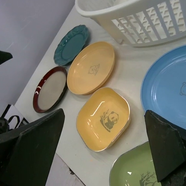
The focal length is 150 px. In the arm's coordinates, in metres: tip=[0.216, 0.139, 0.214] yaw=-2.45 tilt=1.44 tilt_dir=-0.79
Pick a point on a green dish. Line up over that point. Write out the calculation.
Green dish: pixel (141, 174)
Where the gripper would land: (164, 146)
Error right in the image ≈ -0.052 m
Error up in the image ≈ -0.047 m
Image right, in the arm's axes = (cos(yaw), sin(yaw)) = (cos(-2.45), sin(-2.45)) = (-0.770, -0.638)
Image up, in the arm's axes = (-sin(yaw), cos(yaw)) = (0.638, -0.770)
Move = error right * image right + error up * image up = -0.052 * (-0.770, -0.638) + (-0.047) * (0.638, -0.770) = (0.010, 0.069) m
New position = tip + move = (0.216, 0.139) + (0.010, 0.069) = (0.226, 0.208) m
Distance to move = sqrt(0.010^2 + 0.069^2) = 0.070 m
Lined up before moving (within 0.02 m)? 0.070 >= 0.02, so no
